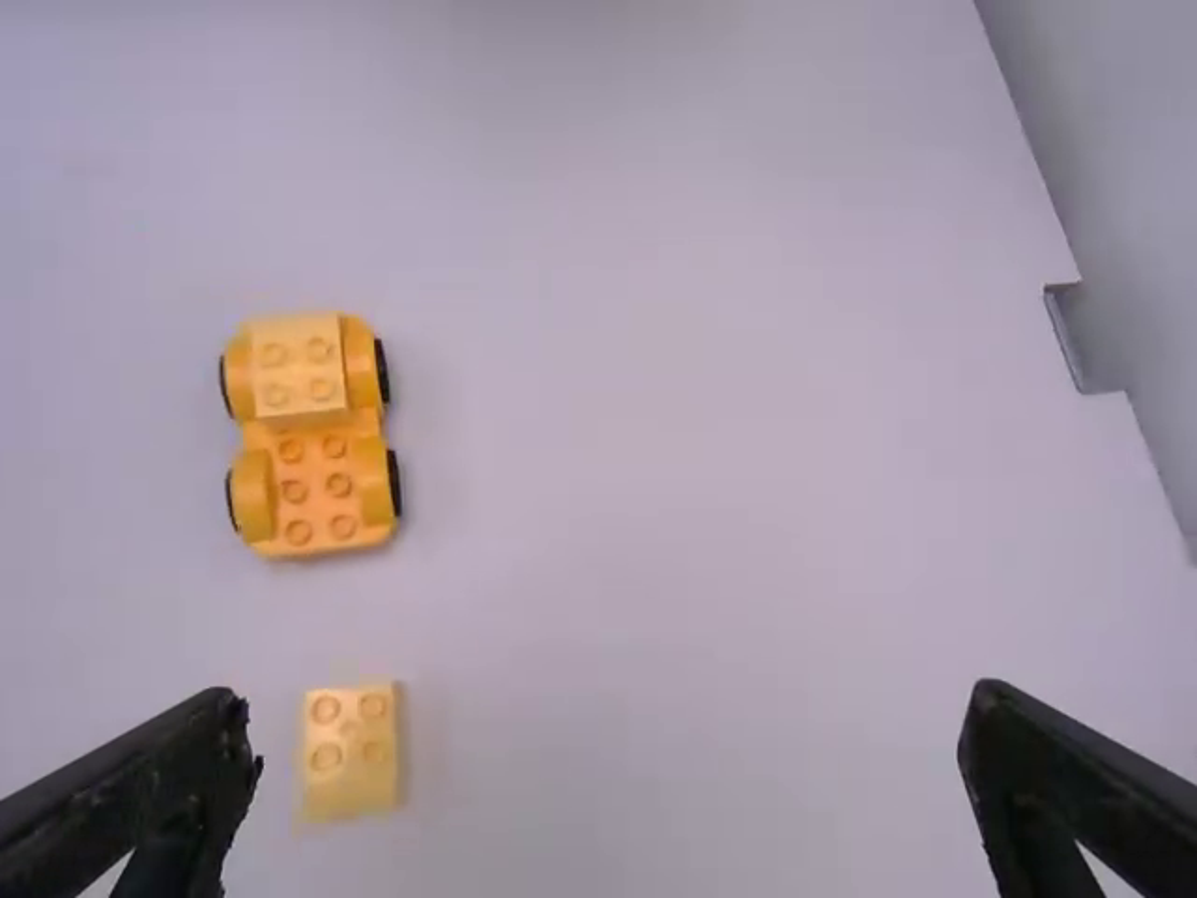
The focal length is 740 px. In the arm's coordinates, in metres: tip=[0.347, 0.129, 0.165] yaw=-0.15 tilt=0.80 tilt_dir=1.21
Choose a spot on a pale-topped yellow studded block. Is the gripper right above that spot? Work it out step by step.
Pale-topped yellow studded block: pixel (350, 753)
Going straight down, the gripper lands at: (497, 712)
Offset right in the image ~ -0.052 m
Offset up in the image ~ -0.014 m
Image right, in the arm's axes = (cos(yaw), sin(yaw)) = (cos(-0.15), sin(-0.15)) = (0.989, -0.149)
Image up, in the arm's axes = (-sin(yaw), cos(yaw)) = (0.149, 0.989)
Move = offset right * image right + offset up * image up = -0.052 * (0.989, -0.149) + (-0.014) * (0.149, 0.989) = (-0.054, -0.006) m
Goal = tip + move = (0.347, 0.129) + (-0.054, -0.006) = (0.293, 0.123) m
Length of the move = sqrt((-0.054)**2 + (-0.006)**2) = 0.054 m
Lined up (within 0.02 m)? 0.054 >= 0.02, so no
